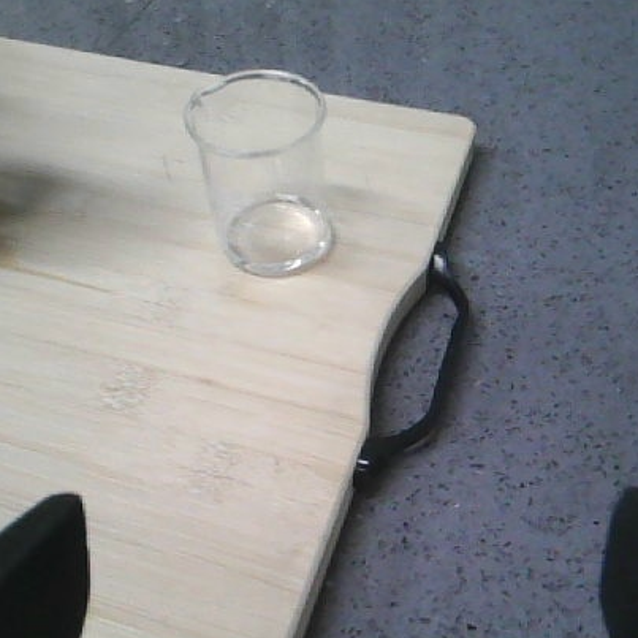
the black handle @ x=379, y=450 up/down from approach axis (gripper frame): 5.3cm down
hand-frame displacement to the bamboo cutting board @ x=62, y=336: 10.5cm left, then 2.8cm down, then 16.6cm forward
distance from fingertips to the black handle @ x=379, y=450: 13.6cm
